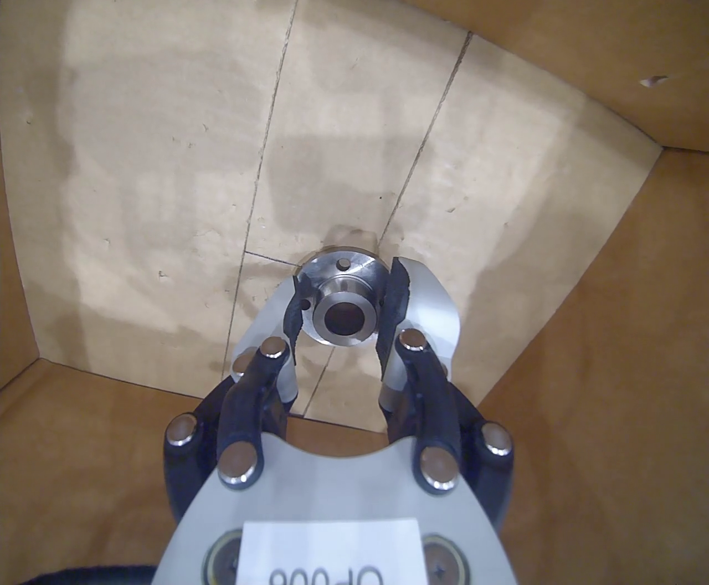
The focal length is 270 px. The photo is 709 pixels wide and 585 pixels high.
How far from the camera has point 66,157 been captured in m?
0.10

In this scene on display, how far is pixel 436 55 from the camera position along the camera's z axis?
0.298ft

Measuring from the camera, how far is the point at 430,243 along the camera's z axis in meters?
0.12

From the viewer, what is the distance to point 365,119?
101mm

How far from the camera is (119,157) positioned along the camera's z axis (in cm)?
10.3

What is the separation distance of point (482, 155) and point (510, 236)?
4.1 centimetres

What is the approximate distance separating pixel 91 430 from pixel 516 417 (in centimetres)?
23.7

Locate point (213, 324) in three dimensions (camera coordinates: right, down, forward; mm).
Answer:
(-71, 21, 142)

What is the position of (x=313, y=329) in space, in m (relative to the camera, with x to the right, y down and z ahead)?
(-0.016, 0.022, 0.130)

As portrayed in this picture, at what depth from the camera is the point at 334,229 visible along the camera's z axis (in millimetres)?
121

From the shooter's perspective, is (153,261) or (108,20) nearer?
(108,20)

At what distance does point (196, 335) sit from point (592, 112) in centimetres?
21.3

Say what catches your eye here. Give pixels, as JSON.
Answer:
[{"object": "flanged metal ring", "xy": [344, 301]}]

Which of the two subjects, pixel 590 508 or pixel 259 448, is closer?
pixel 259 448

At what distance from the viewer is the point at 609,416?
0.11 metres

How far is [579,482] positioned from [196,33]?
0.24 m

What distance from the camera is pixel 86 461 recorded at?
0.396ft
